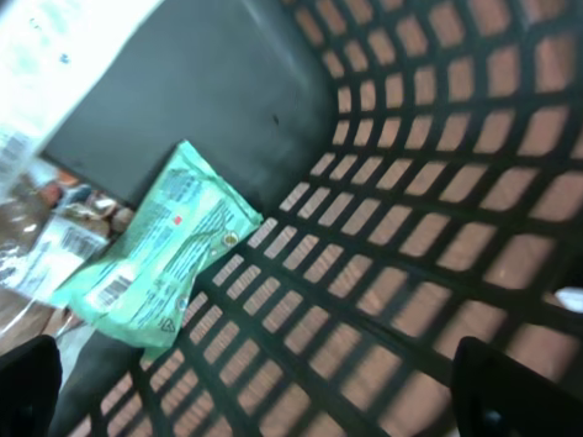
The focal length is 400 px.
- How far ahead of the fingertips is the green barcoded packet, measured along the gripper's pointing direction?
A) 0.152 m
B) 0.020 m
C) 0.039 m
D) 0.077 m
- A
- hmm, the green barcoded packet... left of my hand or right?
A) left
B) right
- A
